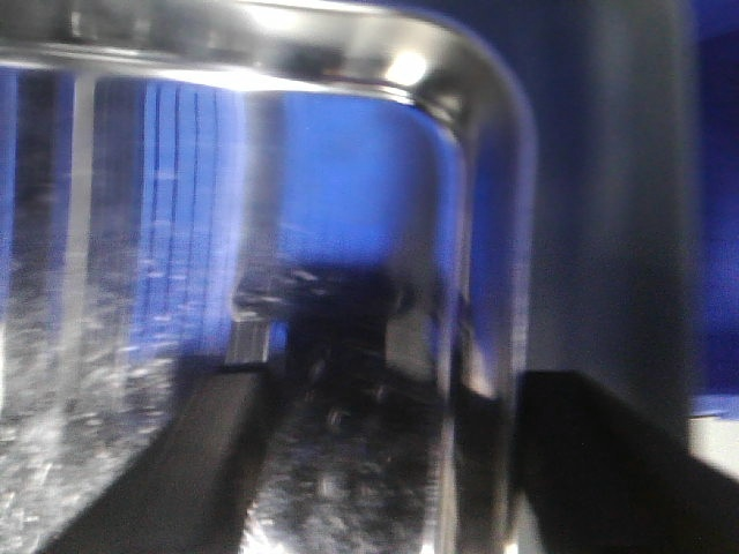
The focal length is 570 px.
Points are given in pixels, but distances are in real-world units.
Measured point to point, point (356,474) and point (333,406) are 1.5 centimeters apart.
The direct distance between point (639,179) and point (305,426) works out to 8.9 centimeters.
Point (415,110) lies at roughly 12.1 centimeters from the camera.
